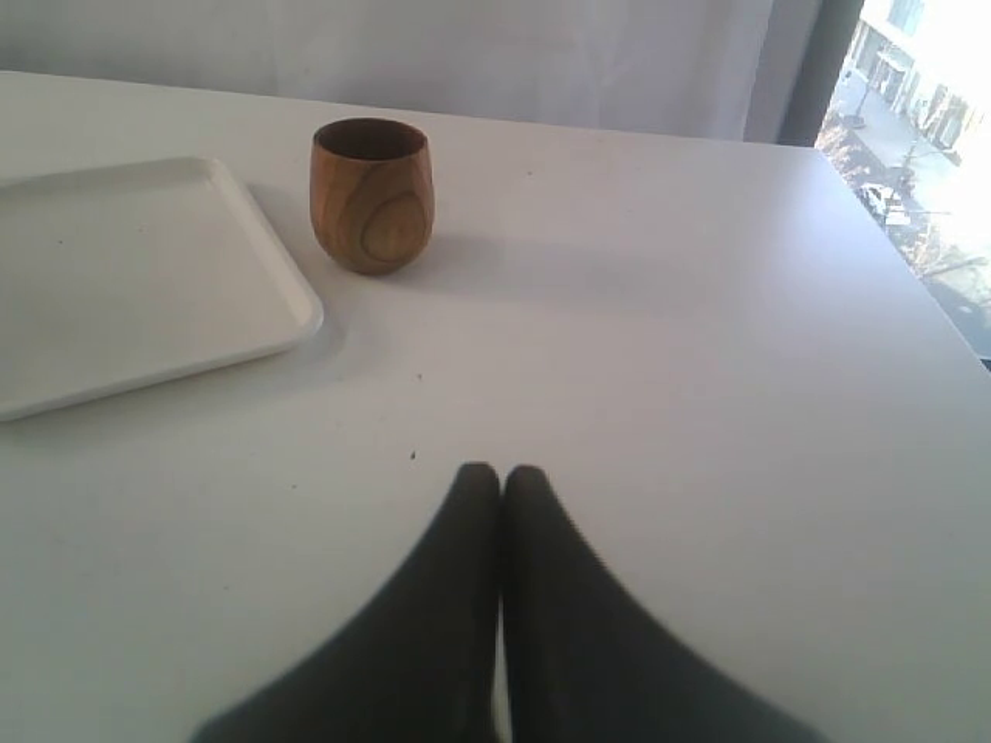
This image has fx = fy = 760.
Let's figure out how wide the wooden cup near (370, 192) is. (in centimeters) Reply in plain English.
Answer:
The real-world width of the wooden cup near (370, 192) is close to 7.8 cm.
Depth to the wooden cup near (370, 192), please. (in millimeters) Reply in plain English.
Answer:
The distance from the camera to the wooden cup near (370, 192) is 463 mm.
